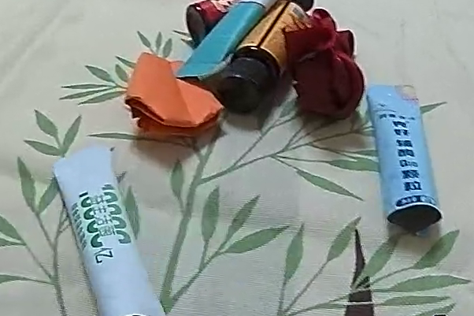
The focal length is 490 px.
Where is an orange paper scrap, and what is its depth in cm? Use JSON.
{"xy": [168, 101], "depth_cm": 18.2}
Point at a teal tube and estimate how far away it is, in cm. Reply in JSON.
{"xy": [243, 26], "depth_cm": 20.7}
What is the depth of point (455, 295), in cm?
14.4
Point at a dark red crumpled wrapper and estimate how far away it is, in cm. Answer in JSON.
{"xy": [326, 73], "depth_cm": 18.1}
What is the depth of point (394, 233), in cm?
16.0
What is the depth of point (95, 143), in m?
0.184
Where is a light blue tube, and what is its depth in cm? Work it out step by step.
Pixel: (402, 160)
Edges: (377, 162), (429, 152)
Size in the image = √((429 − 377)² + (162 − 152)²) = 53 px
True size ≈ 1.9 cm
Depth = focal length × true size / size in the image = 490 × 1.9 / 53 = 17.6 cm
